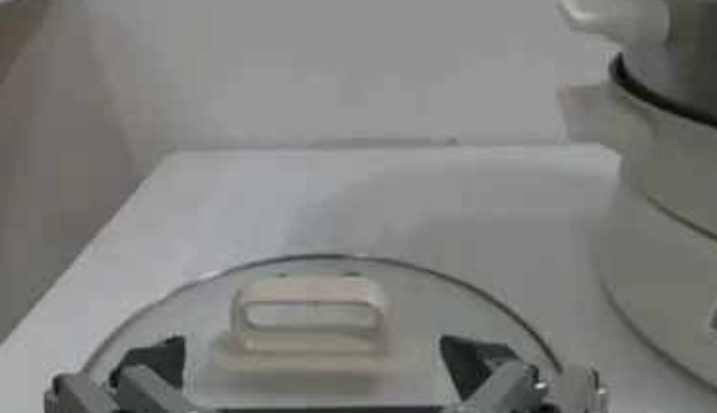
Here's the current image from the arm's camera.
What is the distance between the camera and the spot at (82, 150)?
73.9 cm

What's the as-the-crow-flies distance from the spot at (82, 150) to the spot at (489, 212)?
48.4 cm

Using depth, how far is the spot at (254, 84) from the spot at (561, 237)?
36.3 cm

Estimate the distance between the camera and the spot at (640, 396).
36.1 cm

Could you estimate how far the spot at (561, 237) is from the camera?
52.3 cm

